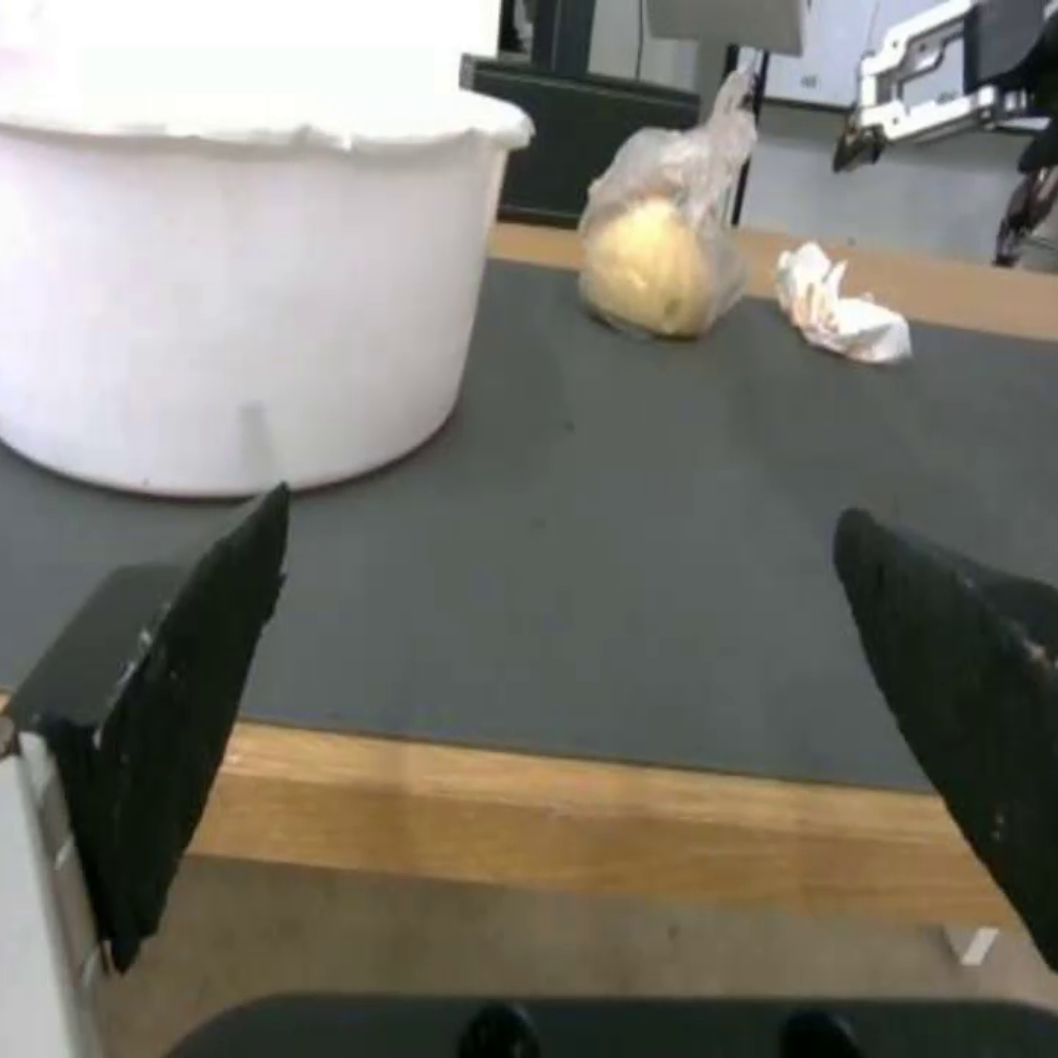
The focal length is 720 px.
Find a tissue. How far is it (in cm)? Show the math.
Location: (855, 328)
Edges: (780, 258), (890, 362)
Size in pixels = √((890 − 780)² + (362 − 258)²) = 151 px
Physical size ≈ 9.6 cm
Distance from the camera = focal length × physical size ÷ size in pixels = 720 × 9.6 ÷ 151 = 45.8 cm
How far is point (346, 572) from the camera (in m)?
0.219
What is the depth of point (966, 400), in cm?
40.3
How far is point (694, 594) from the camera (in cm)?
23.3
